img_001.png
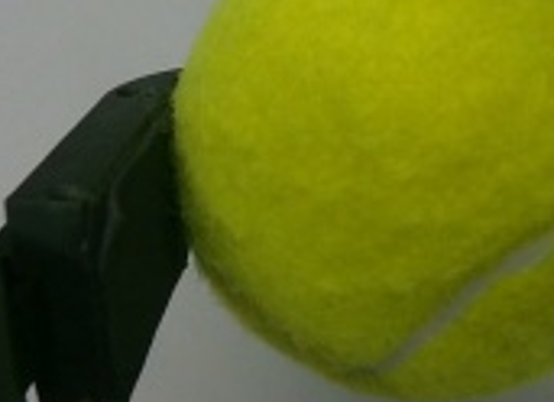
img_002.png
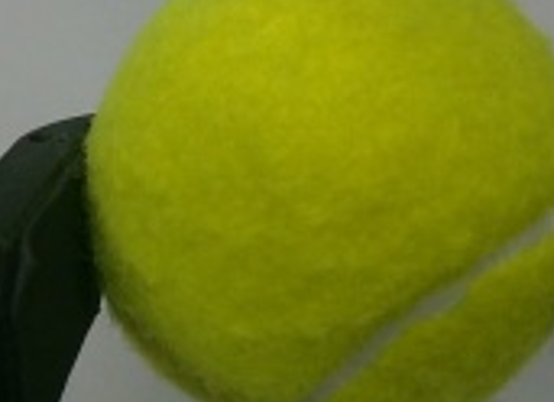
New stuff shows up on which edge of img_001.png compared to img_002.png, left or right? left
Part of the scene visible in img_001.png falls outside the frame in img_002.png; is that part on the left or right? left
